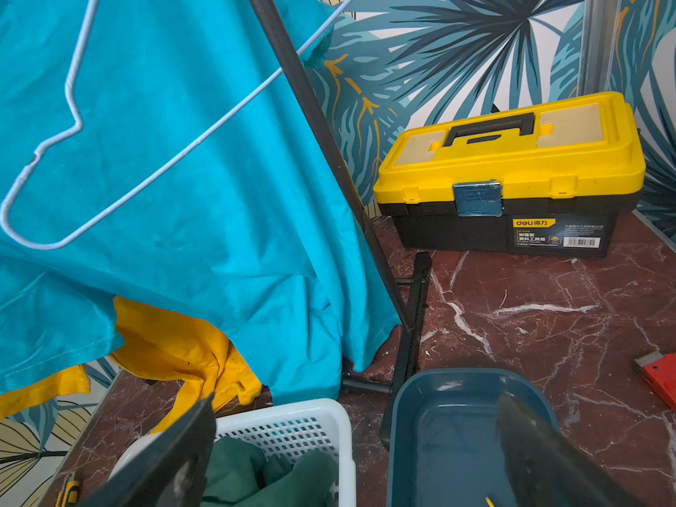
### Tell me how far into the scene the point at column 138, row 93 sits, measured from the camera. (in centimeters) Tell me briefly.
Somewhere near 27.7 centimeters.

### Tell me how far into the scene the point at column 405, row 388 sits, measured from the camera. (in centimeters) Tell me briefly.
Somewhere near 34.8 centimeters.

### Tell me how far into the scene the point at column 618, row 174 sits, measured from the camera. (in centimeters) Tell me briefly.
Somewhere near 31.0 centimeters.

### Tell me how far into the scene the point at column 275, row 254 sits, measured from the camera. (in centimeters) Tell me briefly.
Somewhere near 40.4 centimeters.

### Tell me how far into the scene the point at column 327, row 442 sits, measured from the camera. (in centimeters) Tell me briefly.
Somewhere near 36.4 centimeters.

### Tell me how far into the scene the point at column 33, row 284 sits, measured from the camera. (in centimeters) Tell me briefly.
Somewhere near 32.5 centimeters.

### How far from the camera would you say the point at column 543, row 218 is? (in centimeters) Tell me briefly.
About 40.0 centimeters from the camera.

